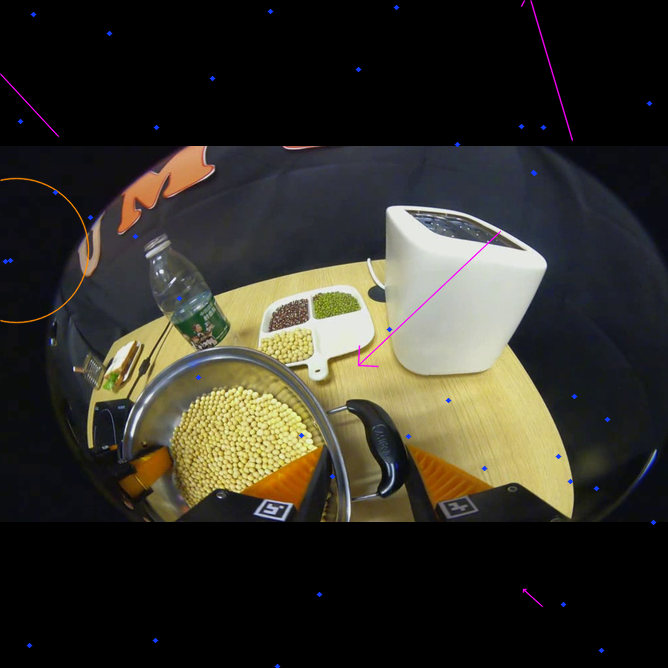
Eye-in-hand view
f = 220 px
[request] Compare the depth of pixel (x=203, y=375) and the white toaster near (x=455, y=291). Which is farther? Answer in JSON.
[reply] {"result": "pixel (x=203, y=375)"}
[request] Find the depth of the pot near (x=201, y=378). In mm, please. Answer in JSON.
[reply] {"result_mm": 212}
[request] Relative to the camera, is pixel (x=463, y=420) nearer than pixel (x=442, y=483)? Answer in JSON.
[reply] {"result": false}
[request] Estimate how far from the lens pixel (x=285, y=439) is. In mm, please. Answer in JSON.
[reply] {"result_mm": 170}
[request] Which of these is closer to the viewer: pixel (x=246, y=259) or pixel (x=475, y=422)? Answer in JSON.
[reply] {"result": "pixel (x=475, y=422)"}
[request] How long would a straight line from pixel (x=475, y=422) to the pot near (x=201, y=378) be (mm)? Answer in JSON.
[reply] {"result_mm": 301}
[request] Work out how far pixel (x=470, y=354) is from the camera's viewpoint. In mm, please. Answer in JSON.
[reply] {"result_mm": 167}
